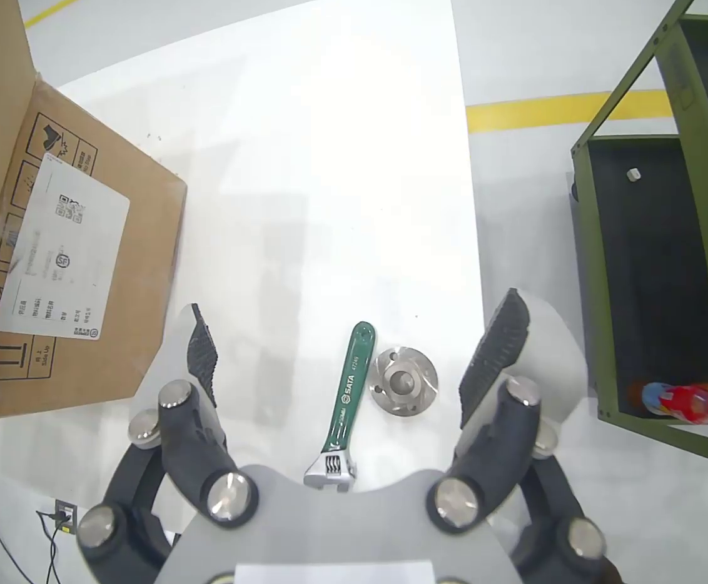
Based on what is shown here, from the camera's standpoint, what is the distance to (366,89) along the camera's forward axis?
0.311 metres

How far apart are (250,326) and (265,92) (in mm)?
269

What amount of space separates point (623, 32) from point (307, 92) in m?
1.273

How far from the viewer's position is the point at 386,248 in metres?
0.280

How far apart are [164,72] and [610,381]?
3.153 ft

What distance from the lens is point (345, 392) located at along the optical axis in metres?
0.256

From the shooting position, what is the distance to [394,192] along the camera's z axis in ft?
0.941

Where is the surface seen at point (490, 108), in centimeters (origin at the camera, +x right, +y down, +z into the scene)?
(42.9, -58.1, 92.7)

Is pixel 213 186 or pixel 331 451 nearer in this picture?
pixel 331 451

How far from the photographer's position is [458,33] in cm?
100.1

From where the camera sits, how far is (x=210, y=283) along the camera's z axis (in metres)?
0.313

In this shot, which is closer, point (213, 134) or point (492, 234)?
point (213, 134)

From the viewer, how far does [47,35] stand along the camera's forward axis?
5.045 ft

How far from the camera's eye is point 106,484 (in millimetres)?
300

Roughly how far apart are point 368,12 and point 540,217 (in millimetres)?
732

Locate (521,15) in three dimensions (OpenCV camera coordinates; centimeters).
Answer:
(58.1, -95.6, 96.7)

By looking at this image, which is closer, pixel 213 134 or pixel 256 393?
pixel 256 393

